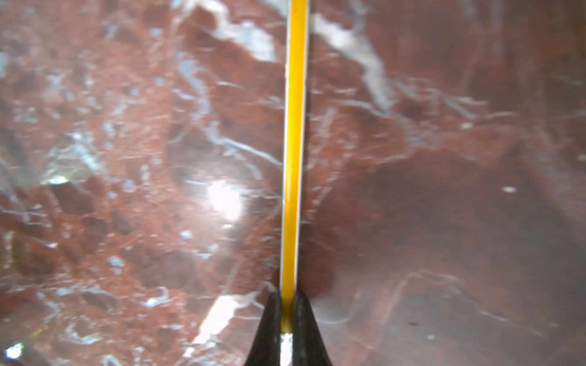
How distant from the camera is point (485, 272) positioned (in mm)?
89

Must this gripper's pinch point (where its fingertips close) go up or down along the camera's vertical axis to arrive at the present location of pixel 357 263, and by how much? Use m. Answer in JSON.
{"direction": "up", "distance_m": 0.018}

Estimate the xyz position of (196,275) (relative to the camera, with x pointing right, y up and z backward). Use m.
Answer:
(-0.042, -0.040, -0.096)

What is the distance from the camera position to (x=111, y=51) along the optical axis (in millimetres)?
73

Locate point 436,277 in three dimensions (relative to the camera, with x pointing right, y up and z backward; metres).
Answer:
(0.067, -0.039, -0.091)

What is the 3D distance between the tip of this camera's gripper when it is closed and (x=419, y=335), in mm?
66

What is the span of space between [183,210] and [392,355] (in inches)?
4.74

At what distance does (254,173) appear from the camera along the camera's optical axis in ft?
0.271

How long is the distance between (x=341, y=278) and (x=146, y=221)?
0.089 meters

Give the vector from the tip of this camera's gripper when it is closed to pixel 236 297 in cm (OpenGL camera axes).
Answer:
(-2.5, 0.0, -0.3)

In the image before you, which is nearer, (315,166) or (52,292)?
(315,166)

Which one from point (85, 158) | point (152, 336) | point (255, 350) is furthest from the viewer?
point (152, 336)

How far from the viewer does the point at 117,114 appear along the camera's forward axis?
0.259ft

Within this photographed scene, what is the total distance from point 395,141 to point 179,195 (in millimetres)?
89

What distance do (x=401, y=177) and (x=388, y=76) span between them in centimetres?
3.5

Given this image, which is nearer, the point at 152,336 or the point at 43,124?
the point at 43,124

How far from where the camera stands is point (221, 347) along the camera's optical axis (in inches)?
4.19

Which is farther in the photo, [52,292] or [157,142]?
[52,292]

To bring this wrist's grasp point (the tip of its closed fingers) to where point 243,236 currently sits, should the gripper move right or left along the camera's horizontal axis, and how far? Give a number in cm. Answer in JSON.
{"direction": "left", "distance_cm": 1.9}

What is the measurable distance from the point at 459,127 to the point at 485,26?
0.030 m

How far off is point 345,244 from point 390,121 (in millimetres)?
49

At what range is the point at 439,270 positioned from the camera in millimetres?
90

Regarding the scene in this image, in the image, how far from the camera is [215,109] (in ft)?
0.253

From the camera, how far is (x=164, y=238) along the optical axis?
9.2cm

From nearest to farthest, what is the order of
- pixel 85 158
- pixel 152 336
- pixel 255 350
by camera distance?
pixel 255 350 < pixel 85 158 < pixel 152 336

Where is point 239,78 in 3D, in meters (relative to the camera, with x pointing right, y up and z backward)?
(-0.017, 0.035, -0.074)

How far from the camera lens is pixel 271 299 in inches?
3.40
